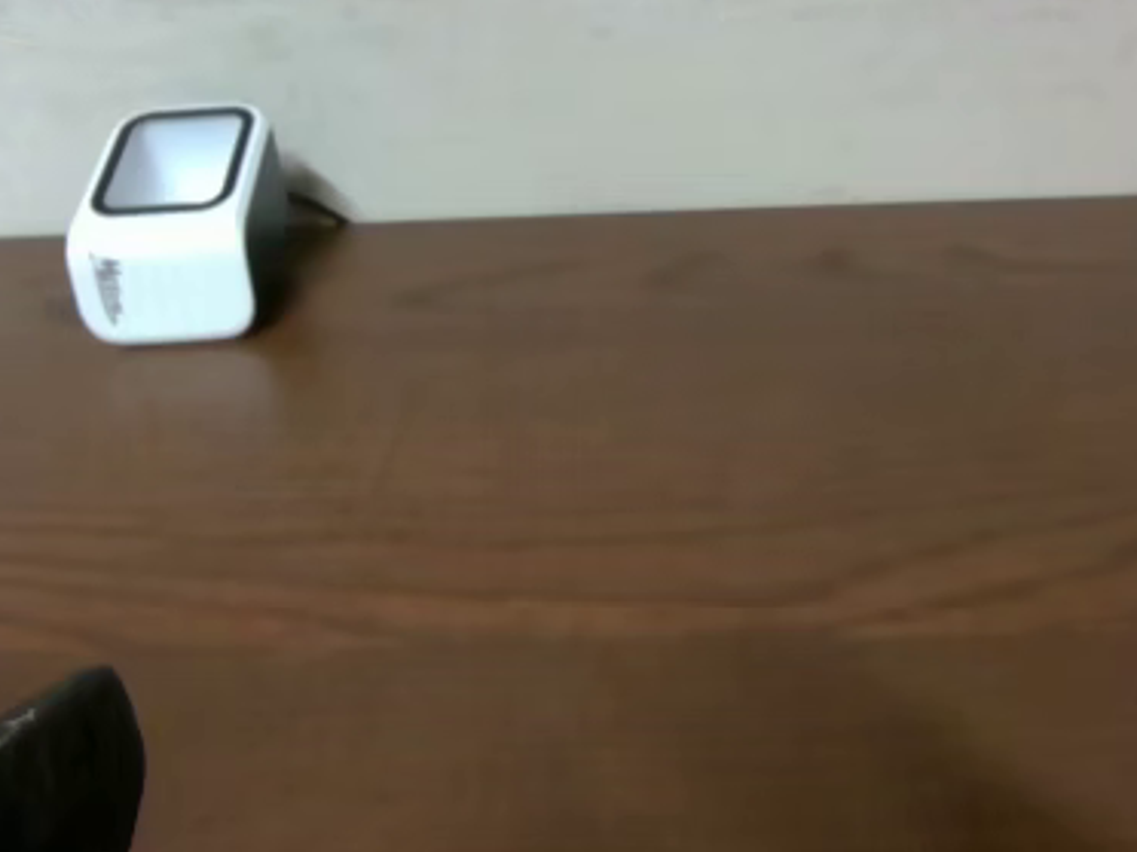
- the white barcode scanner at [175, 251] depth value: 47.0 centimeters.
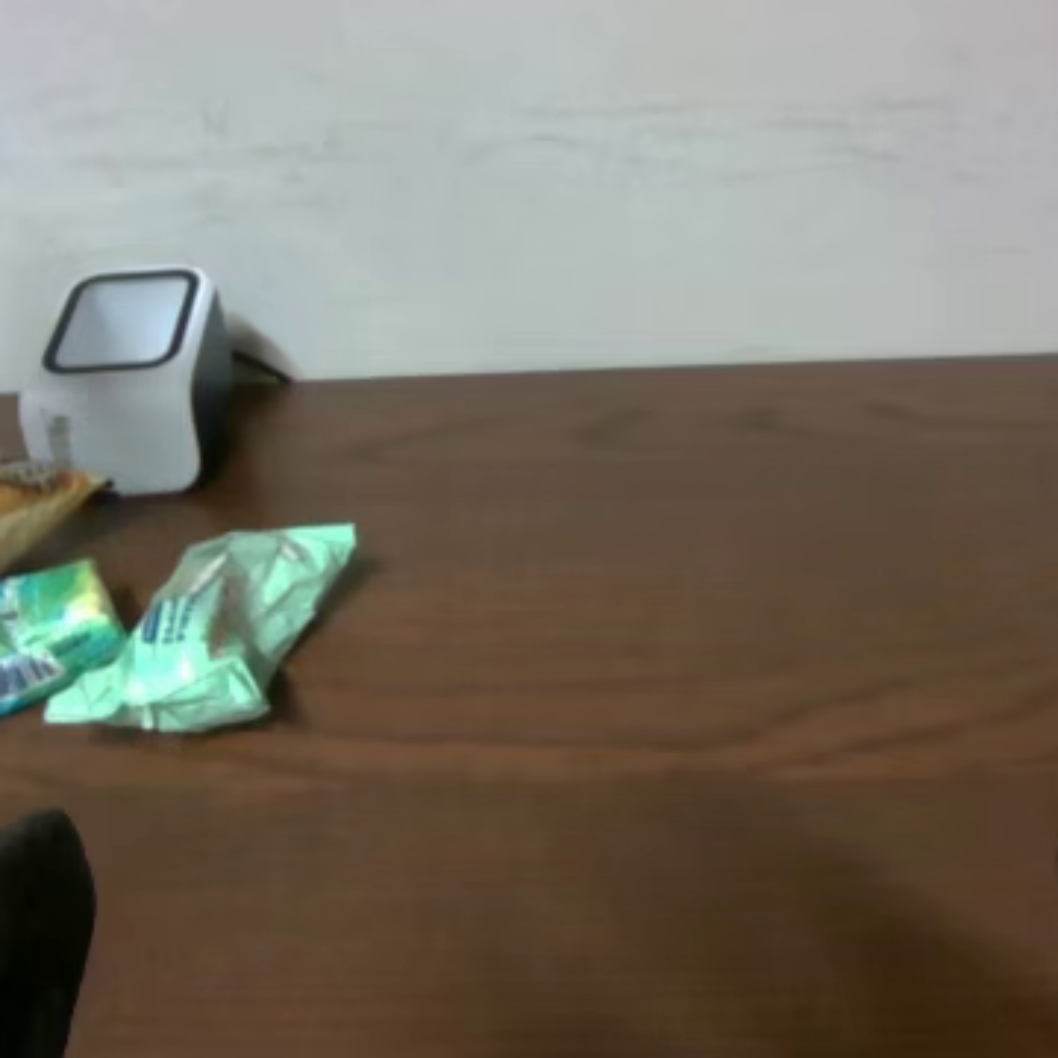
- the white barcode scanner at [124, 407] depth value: 47.1 centimeters.
